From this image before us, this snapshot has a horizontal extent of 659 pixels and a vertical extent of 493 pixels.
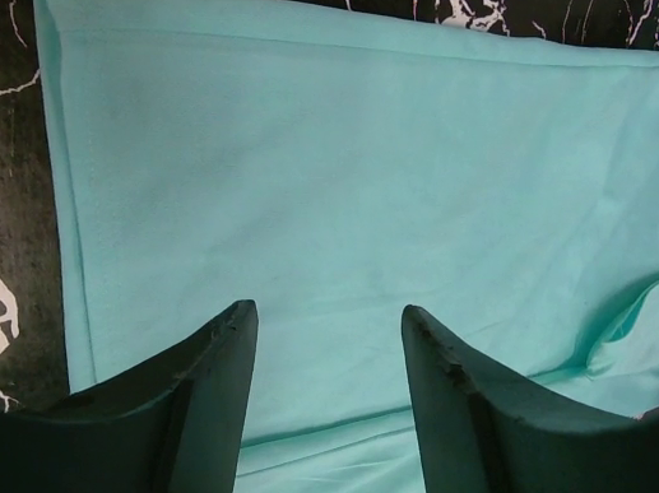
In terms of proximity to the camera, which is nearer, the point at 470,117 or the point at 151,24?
the point at 151,24

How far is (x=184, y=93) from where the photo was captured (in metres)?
0.200

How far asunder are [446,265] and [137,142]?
0.620ft

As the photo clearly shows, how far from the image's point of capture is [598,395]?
444mm

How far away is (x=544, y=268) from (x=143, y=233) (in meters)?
0.269

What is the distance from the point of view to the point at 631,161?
343 millimetres

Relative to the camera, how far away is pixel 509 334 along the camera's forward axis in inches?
14.11

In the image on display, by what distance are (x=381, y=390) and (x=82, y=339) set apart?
182mm

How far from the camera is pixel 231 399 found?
0.387 feet

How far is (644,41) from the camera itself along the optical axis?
0.312 metres

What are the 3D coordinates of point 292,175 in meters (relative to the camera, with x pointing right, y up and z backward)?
(-0.017, 0.034, -0.235)

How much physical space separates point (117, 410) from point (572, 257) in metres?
0.356

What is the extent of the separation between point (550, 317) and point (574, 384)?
77 millimetres

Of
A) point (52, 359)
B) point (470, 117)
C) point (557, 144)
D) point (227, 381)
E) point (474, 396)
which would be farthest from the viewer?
point (557, 144)

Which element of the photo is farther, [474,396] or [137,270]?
[137,270]

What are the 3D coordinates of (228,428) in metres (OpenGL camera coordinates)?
(-0.024, -0.043, -0.116)

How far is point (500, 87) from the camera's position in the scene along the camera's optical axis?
0.880 feet

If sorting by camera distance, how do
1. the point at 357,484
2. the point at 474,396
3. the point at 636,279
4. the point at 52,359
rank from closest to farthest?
the point at 474,396
the point at 52,359
the point at 357,484
the point at 636,279

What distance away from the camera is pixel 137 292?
22.3 centimetres

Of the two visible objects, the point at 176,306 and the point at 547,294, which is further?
the point at 547,294

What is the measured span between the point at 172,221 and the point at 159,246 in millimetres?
13

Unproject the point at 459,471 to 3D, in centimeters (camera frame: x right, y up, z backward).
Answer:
(2.2, -3.8, -8.3)

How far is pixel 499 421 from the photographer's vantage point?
2.60 inches
